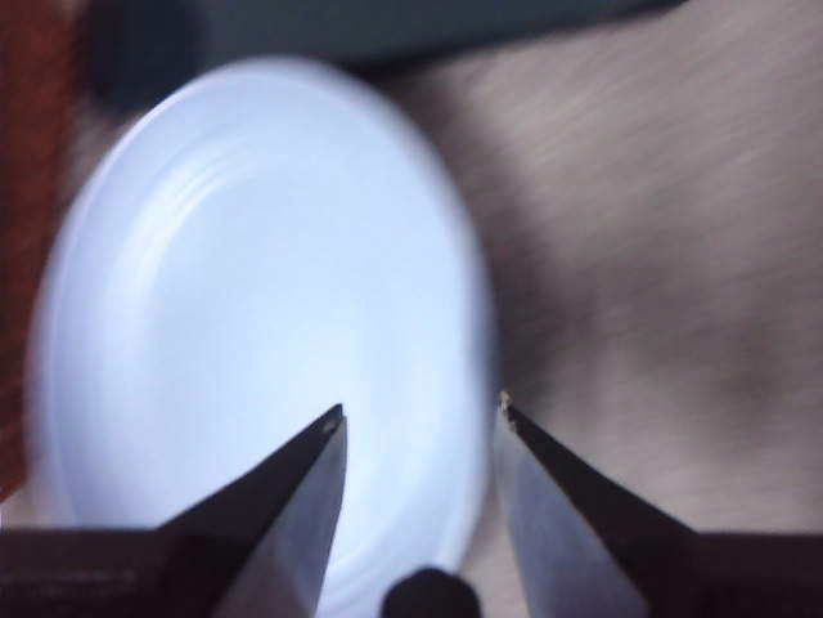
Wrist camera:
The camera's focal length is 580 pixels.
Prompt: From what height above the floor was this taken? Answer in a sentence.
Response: It's 6.3 in up.

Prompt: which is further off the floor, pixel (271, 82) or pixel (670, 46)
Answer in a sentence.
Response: It's pixel (271, 82).

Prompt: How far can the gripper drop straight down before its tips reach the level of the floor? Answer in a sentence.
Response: The tips are 2.0 in up.

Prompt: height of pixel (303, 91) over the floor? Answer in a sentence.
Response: Its height is 0.7 in.

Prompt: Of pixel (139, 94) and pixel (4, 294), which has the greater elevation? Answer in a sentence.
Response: It's pixel (4, 294).

